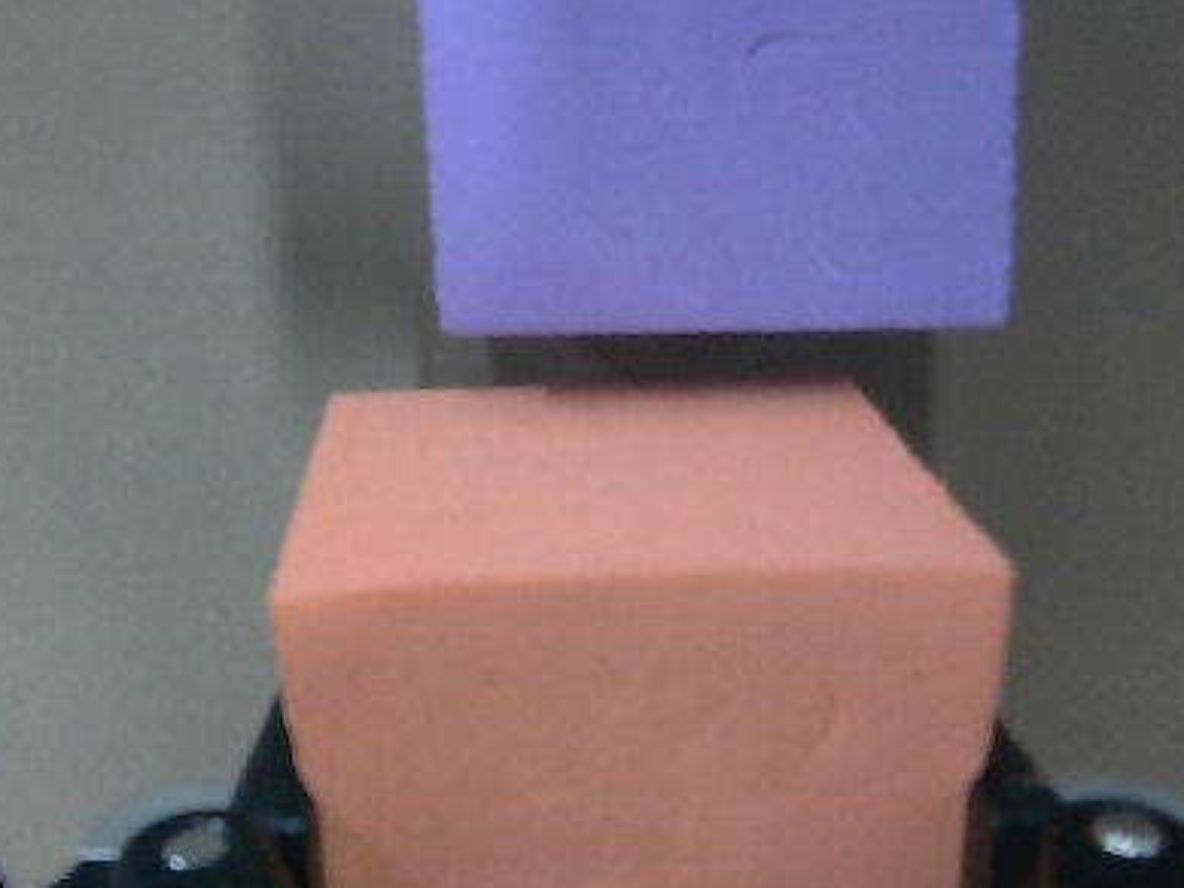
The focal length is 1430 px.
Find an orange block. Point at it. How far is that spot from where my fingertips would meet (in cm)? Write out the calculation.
Where the fingertips would meet: at (620, 699), depth ≈ 15.9 cm
Orange block: at (637, 661), depth ≈ 11.7 cm
Forward = object depth − fingertip depth = 11.7 − 15.9 = -4.2 cm
Right of the fingertips ≈ -0.2 cm
Down from the fingertips ≈ -1.3 cm
Total distance = √(forward² + right² + down²) = √((-4.2)² + (-0.2)² + (-1.3)²) = 4.4 cm
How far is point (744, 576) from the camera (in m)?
0.12
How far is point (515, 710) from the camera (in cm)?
11.8
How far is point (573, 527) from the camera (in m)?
0.12
